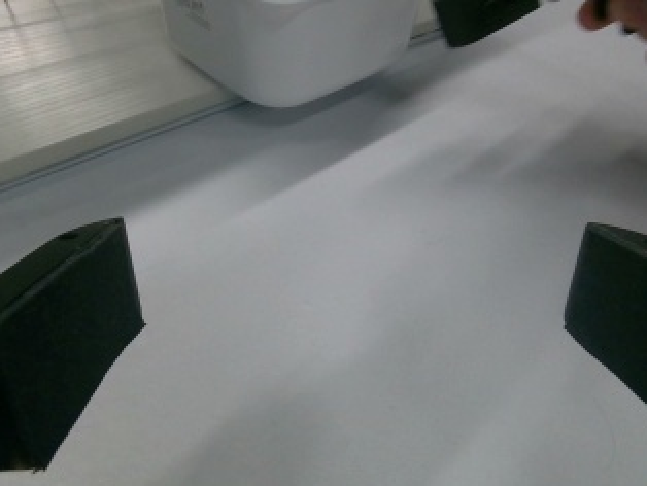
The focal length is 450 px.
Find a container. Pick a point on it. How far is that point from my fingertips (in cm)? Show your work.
Where the fingertips would meet: pixel (341, 228), depth: about 10.8 cm
Container: pixel (297, 42), depth: about 19.4 cm
Forward = object depth - fingertip depth = 19.4 - 10.8 = 8.6 cm
Right of the fingertips: about -1.5 cm
Down from the fingertips: about -8.5 cm
Distance = sqrt(forward^2 + right^2 + down^2) = sqrt(8.6^2 + (-1.5)^2 + (-8.5)^2) = 12.2 cm
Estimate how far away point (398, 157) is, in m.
0.237
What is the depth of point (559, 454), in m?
0.142
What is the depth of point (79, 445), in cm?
13.0
